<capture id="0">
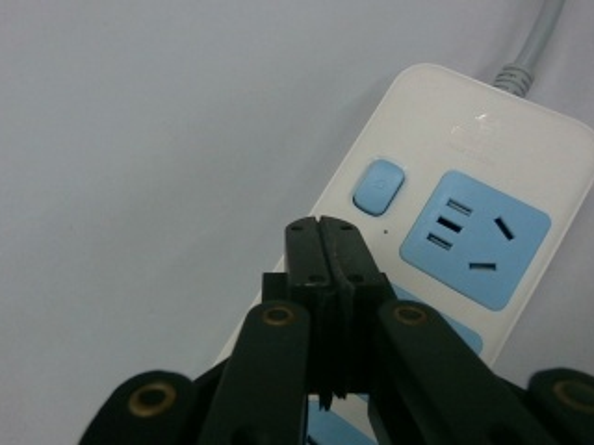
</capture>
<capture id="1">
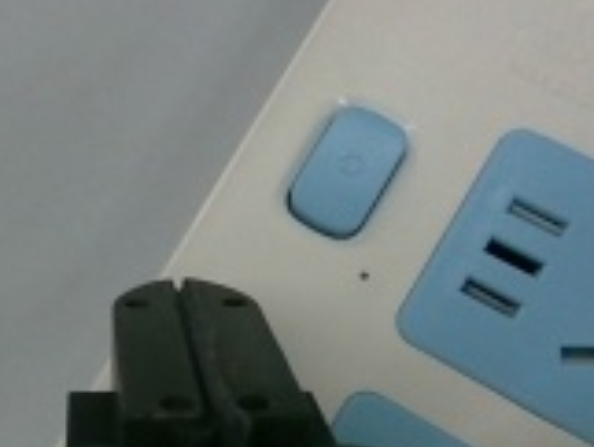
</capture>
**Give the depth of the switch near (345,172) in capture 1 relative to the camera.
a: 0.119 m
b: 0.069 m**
a: 0.119 m

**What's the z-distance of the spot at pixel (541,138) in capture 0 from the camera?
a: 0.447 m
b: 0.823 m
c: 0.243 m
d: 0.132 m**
d: 0.132 m

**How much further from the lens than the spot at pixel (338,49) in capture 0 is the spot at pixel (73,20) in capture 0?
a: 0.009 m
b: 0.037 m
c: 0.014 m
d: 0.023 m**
b: 0.037 m

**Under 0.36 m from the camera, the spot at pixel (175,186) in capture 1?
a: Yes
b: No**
a: Yes

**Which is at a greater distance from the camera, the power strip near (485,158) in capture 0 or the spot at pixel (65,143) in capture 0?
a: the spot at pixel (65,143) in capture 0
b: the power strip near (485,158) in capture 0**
a: the spot at pixel (65,143) in capture 0

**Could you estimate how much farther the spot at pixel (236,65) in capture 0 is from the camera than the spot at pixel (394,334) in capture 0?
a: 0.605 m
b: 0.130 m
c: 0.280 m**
b: 0.130 m

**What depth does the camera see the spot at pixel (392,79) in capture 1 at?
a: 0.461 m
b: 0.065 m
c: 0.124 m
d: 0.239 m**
c: 0.124 m

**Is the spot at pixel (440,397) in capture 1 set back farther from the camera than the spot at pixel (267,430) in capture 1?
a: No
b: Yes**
b: Yes

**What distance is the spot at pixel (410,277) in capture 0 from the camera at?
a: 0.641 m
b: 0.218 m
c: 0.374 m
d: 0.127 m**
d: 0.127 m

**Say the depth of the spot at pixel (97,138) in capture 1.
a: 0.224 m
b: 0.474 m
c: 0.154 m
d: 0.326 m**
c: 0.154 m

